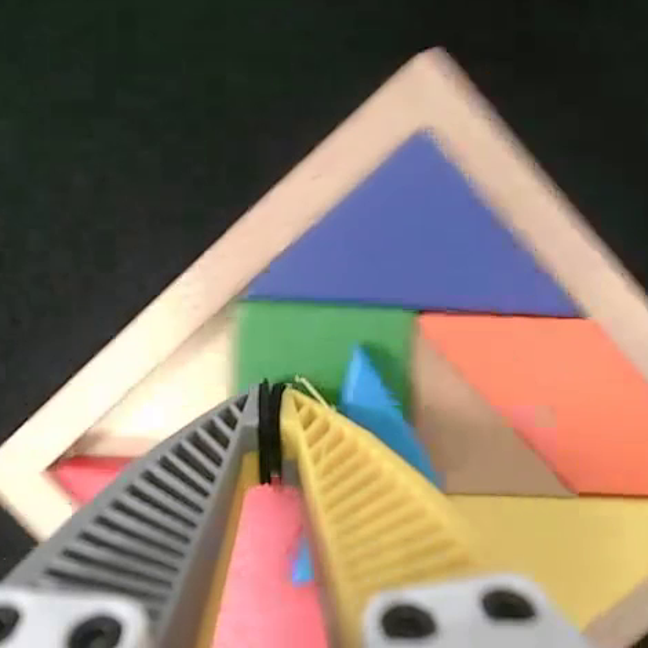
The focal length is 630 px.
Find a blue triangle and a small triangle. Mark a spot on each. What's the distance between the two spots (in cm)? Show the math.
Blue triangle: at (411, 240), depth ≈ 12.5 cm
Small triangle: at (481, 458), depth ≈ 12.8 cm
Gap in the image plane ≈ 4.7 cm
Depth gap = 12.8 - 12.5 = 0.3 cm
Total distance = sqrt(gap in the image plane^2 + depth gap^2) = sqrt(4.7^2 + 0.3^2) = 4.7 cm
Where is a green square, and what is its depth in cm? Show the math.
Location: (284, 341)
Edge pixels: (236, 349), (408, 361)
Size in the image = sqrt((408 - 236)^2 + (361 - 349)^2) = 172 px
Real size ≈ 3.5 cm
Distance = focal length * real size / size in the image = 630 * 3.5 / 172 = 12.8 cm
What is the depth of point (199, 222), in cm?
13.2
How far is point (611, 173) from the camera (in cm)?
12.8
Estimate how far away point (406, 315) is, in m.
0.13
